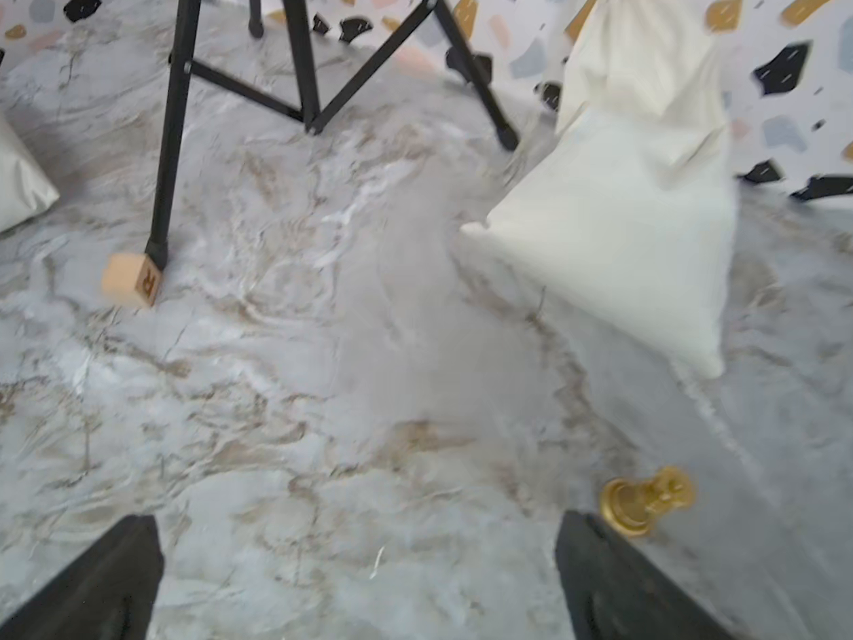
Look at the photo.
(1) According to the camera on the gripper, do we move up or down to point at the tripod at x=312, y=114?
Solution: up
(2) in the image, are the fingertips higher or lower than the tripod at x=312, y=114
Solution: lower
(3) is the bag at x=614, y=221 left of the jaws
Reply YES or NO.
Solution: NO
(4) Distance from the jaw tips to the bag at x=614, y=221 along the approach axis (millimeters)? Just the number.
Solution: 218
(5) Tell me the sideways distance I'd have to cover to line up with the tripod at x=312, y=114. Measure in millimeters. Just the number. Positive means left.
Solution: +51
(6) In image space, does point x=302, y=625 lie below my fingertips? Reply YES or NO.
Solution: YES
